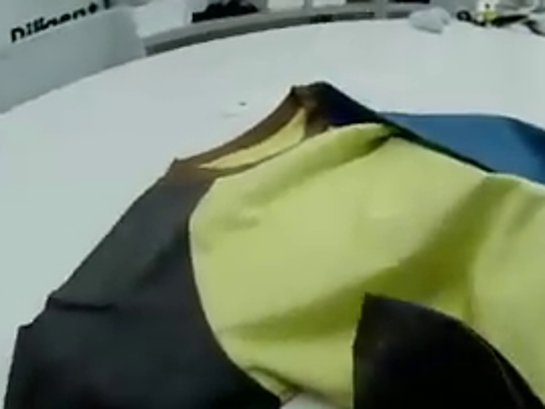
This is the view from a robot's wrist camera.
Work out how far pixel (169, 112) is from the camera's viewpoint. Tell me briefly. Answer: Pixel (169, 112) sits 516 millimetres from the camera.
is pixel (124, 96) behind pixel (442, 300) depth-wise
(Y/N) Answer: Y
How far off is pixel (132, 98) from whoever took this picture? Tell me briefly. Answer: Pixel (132, 98) is at a depth of 613 millimetres.
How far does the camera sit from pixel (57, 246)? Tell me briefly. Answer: Looking through the camera, pixel (57, 246) is about 263 millimetres away.
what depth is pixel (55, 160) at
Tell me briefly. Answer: The distance between the lens and pixel (55, 160) is 413 millimetres.
